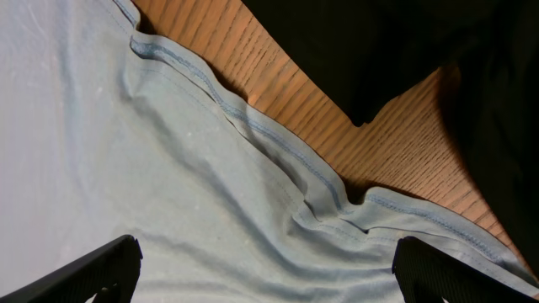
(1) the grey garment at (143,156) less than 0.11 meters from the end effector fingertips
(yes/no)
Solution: No.
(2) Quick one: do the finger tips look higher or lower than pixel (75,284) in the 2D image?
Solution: Higher.
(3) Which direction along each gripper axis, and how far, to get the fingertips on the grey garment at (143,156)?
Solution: Left by 0.110 meters, down by 0.033 meters, forward by 0.144 meters.
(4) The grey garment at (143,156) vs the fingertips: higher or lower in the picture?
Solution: Higher.
